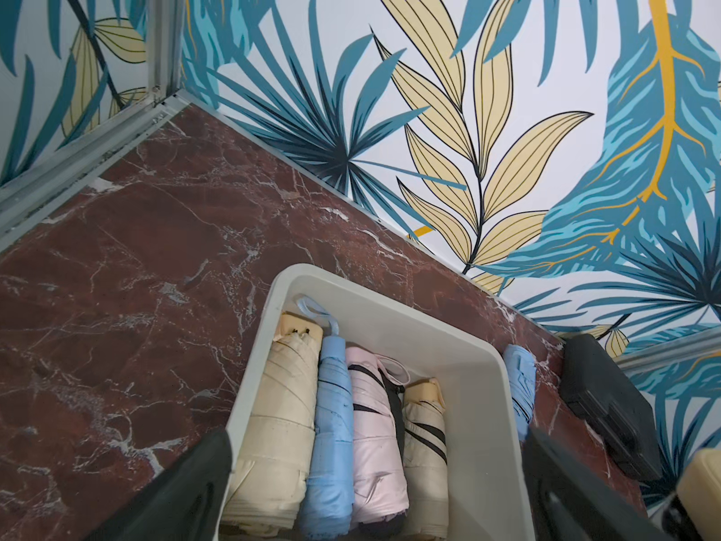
What distance along the pointing axis separates the jaws from the storage box at pixel [438, 352]?

About 0.234 m.

State the lateral offset of the storage box at pixel [438, 352] with respect to the gripper tips.

Roughly 0.082 m right for the storage box at pixel [438, 352].

